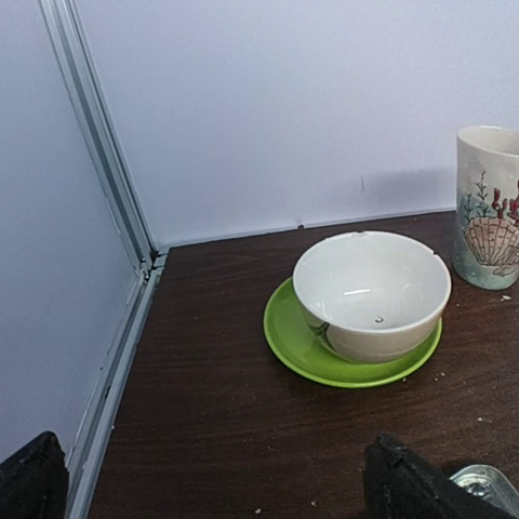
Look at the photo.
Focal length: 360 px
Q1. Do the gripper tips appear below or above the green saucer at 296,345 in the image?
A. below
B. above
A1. A

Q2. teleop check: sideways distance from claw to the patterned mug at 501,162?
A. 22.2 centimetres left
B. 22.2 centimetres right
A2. B

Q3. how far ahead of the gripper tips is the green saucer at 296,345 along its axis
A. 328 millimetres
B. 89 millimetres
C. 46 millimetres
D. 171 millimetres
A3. D

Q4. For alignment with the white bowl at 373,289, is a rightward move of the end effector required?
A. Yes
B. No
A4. A

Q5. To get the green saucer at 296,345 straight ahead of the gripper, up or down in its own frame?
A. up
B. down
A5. B

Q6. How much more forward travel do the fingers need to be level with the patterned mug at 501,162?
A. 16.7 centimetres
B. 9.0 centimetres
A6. A

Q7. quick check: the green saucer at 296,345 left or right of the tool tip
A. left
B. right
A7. B

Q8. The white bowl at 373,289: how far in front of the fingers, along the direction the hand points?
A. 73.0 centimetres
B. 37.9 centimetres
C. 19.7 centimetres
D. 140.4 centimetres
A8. C

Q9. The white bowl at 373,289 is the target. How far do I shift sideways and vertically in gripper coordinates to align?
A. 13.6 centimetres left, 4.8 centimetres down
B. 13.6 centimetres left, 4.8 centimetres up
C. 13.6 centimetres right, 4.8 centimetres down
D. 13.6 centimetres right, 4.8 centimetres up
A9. C

